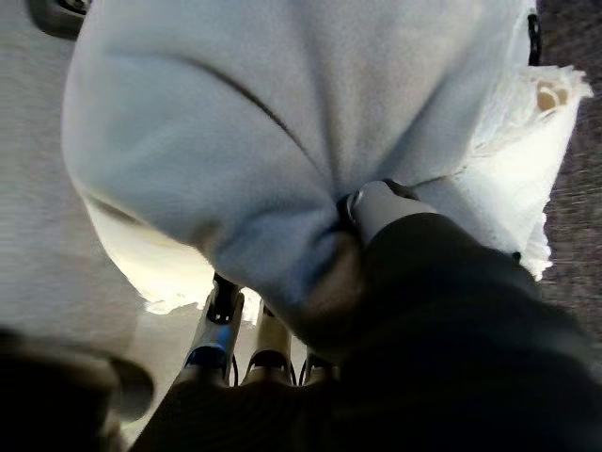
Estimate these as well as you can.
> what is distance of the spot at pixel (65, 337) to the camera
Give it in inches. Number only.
13.6
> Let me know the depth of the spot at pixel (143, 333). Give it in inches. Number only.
14.7
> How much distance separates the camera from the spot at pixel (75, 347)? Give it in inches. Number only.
13.7
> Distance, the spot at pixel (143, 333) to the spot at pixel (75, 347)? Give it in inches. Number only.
2.8
